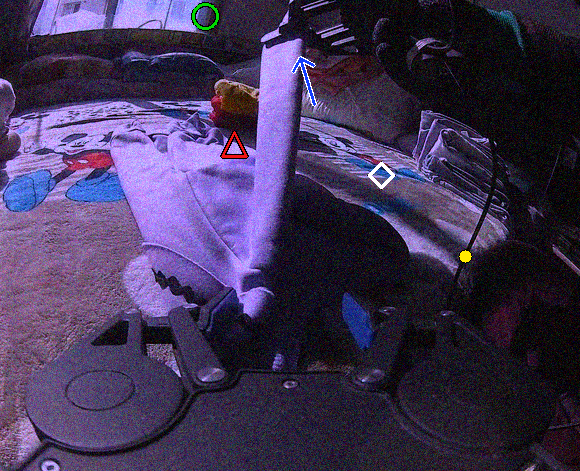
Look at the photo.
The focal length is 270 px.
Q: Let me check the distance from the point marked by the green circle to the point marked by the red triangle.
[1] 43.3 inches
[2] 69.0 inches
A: 2
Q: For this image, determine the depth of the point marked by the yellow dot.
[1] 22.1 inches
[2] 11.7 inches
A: 2
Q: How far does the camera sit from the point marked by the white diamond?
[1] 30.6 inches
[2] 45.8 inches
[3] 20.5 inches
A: 3
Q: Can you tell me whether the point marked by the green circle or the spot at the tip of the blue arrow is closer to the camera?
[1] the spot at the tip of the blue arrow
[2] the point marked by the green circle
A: 1
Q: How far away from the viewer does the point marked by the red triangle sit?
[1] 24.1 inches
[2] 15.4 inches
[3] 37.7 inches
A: 2
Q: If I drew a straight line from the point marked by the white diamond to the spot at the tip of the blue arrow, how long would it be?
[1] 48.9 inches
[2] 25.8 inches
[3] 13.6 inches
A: 3
